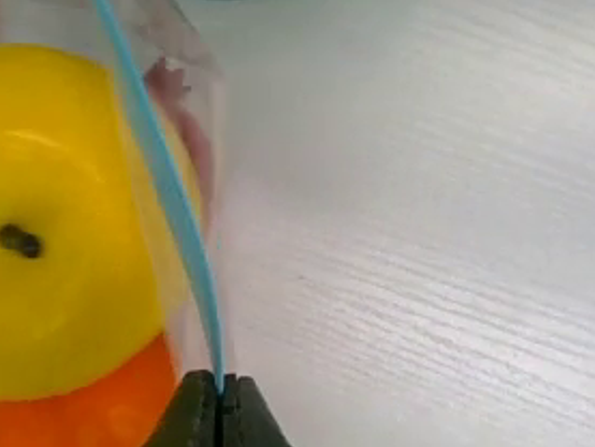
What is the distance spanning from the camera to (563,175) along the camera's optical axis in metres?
0.311

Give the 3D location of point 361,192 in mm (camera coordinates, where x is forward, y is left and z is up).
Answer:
(309, -23, 11)

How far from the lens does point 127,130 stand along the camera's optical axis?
17.2 cm

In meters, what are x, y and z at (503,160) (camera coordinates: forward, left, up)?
(0.311, -0.074, 0.022)

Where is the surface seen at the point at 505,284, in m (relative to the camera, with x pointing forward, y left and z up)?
(0.303, -0.074, -0.022)

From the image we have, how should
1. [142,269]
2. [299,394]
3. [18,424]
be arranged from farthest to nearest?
[299,394], [18,424], [142,269]

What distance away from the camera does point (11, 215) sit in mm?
163

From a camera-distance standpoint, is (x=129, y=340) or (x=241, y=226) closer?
(x=129, y=340)

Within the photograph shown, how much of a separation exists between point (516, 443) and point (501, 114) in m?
0.118

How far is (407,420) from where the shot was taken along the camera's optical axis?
0.966 feet

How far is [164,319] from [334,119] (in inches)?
6.11

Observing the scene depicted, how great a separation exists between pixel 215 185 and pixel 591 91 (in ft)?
0.462

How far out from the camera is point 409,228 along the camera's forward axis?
30.7 cm

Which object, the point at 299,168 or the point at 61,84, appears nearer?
the point at 61,84

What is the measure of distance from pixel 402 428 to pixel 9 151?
0.183m

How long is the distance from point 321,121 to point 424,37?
0.049 m

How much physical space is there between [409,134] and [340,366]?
88 mm

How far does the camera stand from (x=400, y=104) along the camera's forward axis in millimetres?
315

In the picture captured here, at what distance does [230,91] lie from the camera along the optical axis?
315 mm

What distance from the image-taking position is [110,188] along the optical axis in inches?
6.52

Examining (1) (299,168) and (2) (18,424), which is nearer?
(2) (18,424)

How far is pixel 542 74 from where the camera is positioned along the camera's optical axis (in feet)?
1.041

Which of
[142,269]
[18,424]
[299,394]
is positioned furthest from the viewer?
[299,394]
